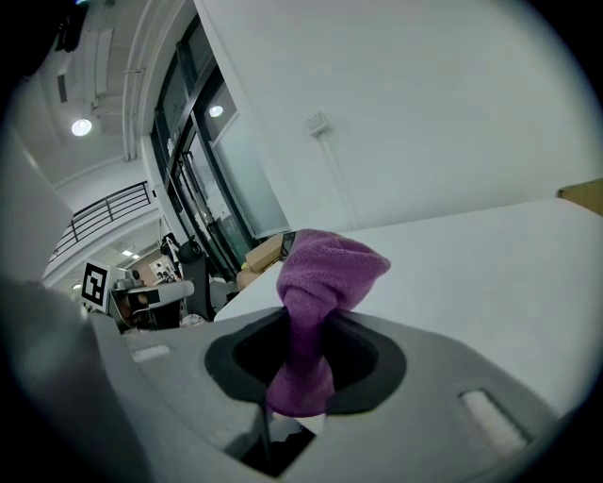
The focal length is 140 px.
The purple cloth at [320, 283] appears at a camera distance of 88 mm.
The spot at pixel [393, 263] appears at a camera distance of 317 mm.
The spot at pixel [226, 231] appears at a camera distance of 2037 mm.
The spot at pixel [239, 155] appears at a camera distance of 1274 mm.
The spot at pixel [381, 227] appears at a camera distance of 531 mm.
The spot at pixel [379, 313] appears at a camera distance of 220 mm.
